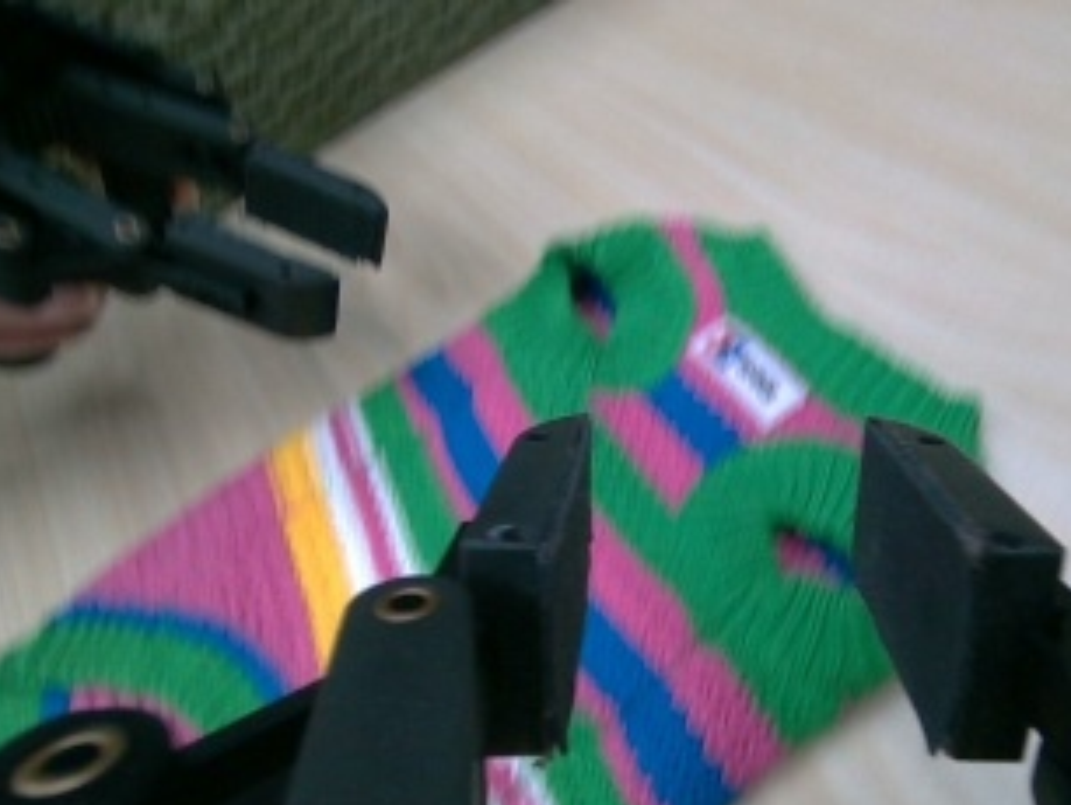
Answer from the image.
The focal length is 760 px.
Grasp planning: width of the white label @ (729, 355), in centimeters? Digits only.
1.7

How far away does the white label @ (729, 355) sit from the point where this was shot, in centimeters? Digits only.
21.4

